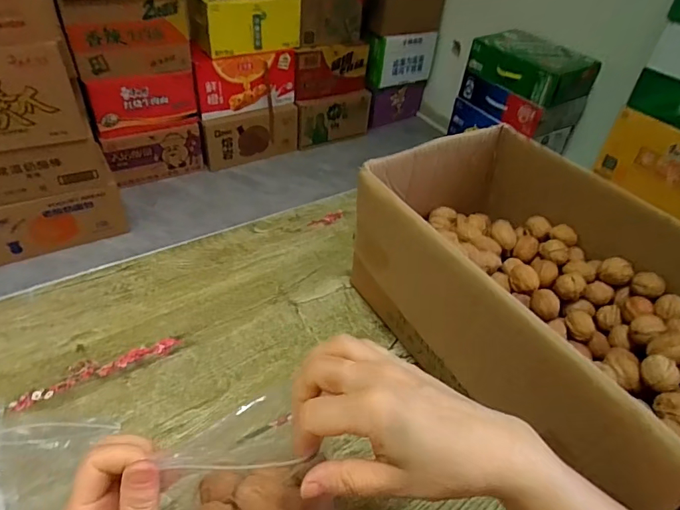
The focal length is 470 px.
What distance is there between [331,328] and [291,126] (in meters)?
1.60

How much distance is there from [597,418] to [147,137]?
5.758 feet

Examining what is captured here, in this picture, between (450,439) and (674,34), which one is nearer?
(450,439)

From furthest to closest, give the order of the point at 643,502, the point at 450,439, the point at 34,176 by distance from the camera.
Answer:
the point at 34,176 → the point at 643,502 → the point at 450,439

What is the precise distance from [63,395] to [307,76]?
1685 millimetres

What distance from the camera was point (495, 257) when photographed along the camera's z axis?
531 mm

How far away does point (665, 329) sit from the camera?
1.488ft

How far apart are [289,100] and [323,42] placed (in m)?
0.28

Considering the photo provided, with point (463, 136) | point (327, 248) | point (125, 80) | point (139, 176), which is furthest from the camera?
point (139, 176)

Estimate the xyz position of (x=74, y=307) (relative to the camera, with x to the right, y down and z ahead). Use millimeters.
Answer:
(-317, 62, 554)

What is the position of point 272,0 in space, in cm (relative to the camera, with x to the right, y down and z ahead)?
(-24.5, -92.5, 169.6)

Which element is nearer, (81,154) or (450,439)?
(450,439)

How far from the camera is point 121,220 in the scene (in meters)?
1.54

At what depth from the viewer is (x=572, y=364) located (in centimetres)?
33.9

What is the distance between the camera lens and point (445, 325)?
43.8 cm

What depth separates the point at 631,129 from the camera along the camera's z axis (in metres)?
1.29

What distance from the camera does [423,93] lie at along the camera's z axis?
7.614 ft

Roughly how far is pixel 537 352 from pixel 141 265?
19.42 inches

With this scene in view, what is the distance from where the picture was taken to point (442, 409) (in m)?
0.26

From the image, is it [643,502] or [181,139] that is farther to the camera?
[181,139]

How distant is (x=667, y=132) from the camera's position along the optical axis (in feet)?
3.92

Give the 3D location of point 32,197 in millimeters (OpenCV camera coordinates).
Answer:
(-905, -169, 1372)

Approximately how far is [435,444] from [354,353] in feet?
0.24
